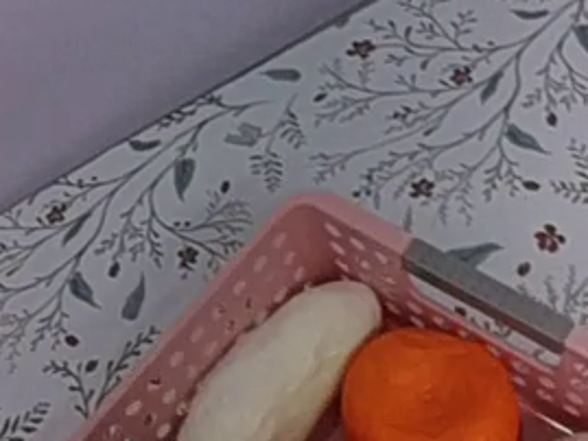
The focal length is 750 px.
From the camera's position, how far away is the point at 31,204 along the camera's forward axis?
0.503m

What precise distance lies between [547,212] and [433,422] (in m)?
0.157

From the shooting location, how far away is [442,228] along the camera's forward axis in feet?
1.359

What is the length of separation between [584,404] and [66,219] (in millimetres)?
344

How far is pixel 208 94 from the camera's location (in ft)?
1.693

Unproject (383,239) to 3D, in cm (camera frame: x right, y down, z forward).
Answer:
(3.9, 0.8, 32.4)

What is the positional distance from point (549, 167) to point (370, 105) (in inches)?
4.87

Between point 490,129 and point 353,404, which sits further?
point 490,129

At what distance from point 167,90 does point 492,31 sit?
0.231 m

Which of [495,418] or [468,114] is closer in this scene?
[495,418]

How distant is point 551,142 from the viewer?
425 mm

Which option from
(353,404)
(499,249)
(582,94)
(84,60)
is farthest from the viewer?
(84,60)

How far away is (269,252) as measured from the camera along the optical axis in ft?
1.146

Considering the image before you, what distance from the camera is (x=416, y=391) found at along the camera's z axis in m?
0.312

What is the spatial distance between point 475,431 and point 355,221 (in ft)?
0.348

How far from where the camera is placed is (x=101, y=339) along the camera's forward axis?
431 millimetres

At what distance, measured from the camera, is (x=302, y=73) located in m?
0.505

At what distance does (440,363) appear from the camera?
316mm

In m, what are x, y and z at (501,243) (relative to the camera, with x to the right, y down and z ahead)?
(0.114, 0.014, 0.399)

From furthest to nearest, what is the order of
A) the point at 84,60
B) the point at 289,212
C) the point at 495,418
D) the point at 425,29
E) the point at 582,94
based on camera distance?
the point at 425,29
the point at 84,60
the point at 582,94
the point at 289,212
the point at 495,418

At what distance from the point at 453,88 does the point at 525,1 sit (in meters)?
0.095

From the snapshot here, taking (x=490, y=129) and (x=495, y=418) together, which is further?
(x=490, y=129)

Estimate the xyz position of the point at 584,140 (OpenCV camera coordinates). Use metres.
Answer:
(0.173, -0.045, 0.420)
